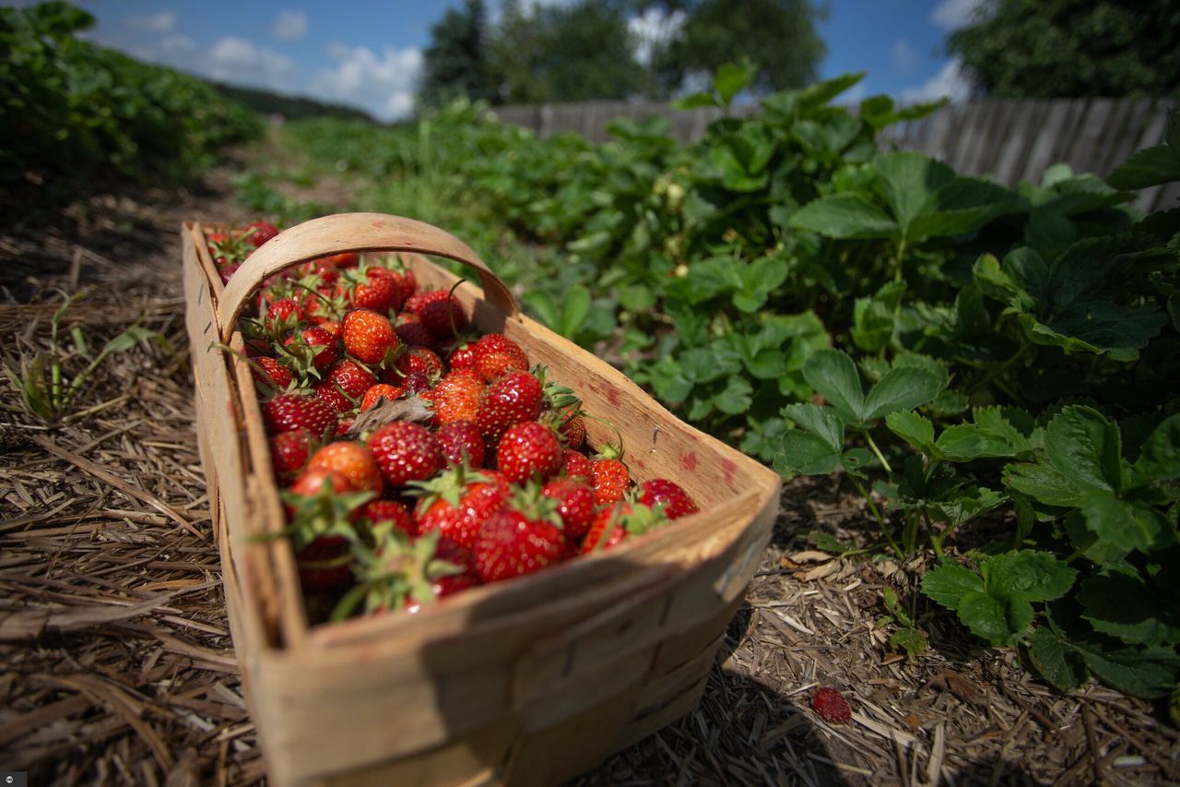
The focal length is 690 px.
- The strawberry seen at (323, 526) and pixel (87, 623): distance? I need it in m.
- 0.174 metres.
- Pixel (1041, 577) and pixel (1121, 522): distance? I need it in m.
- 0.065 metres.
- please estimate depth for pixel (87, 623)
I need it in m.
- 0.334 metres.
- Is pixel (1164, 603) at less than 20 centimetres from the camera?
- No.
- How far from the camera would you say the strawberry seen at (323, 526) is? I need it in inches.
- 10.2 inches.
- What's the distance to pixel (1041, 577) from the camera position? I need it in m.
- 0.368 metres.
